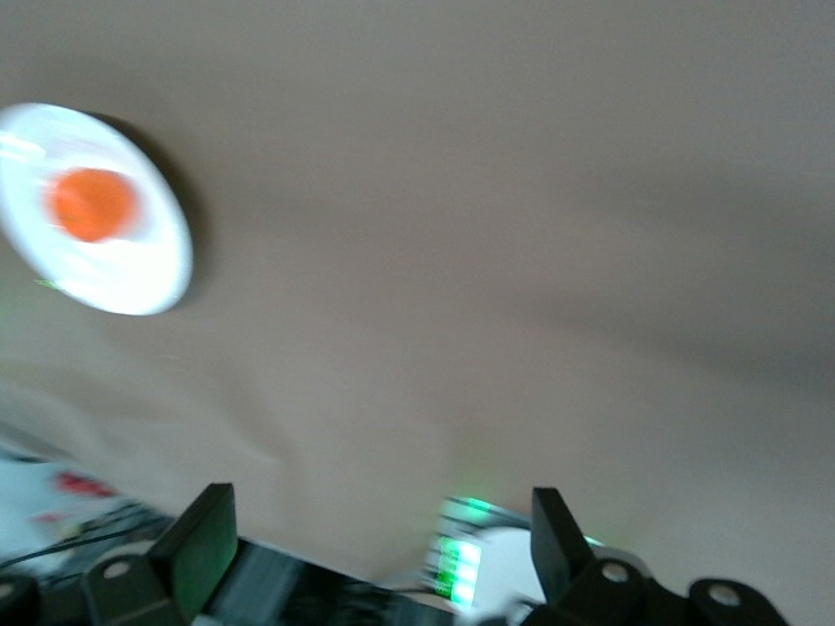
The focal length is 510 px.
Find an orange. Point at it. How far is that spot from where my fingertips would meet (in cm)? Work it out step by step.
Where the fingertips would meet: at (387, 498), depth ~ 16.4 cm
Orange: at (91, 202), depth ~ 47.8 cm
Forward = object depth - fingertip depth = 47.8 - 16.4 = 31.4 cm
Right of the fingertips ~ -30.3 cm
Down from the fingertips ~ -16.7 cm
Distance = sqrt(forward**2 + right**2 + down**2) = sqrt(31.4**2 + (-30.3)**2 + (-16.7)**2) = 46.7 cm
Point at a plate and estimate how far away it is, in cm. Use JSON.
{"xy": [132, 273], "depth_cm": 55.9}
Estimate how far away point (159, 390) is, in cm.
67.5
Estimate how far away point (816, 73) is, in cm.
33.1
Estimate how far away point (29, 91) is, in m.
0.498
